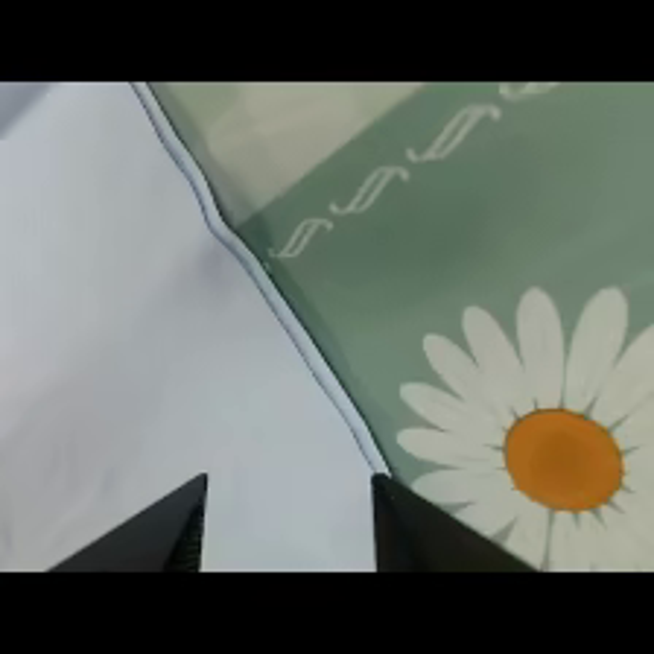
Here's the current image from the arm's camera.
measured depth of the surface at <567, 164> = 20.6 cm
the surface at <567, 529> depth value = 24.5 cm
the surface at <541, 544> depth value = 25.3 cm
